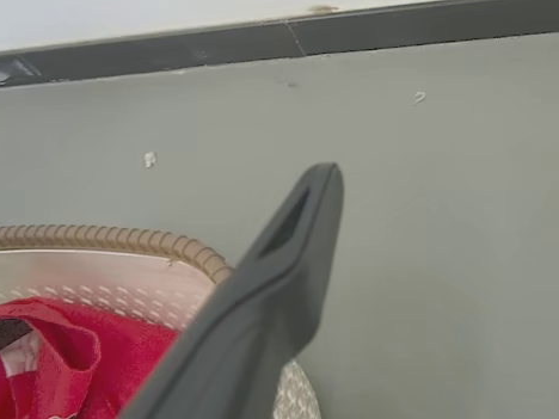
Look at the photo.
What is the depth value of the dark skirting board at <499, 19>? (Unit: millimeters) 452 mm.
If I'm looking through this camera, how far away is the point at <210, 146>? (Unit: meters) 0.542 m.
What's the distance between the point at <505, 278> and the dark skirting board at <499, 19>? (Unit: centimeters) 22.1 cm.
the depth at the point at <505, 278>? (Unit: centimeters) 37.2 cm.
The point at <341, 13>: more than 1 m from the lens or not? No.
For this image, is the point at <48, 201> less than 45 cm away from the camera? No.
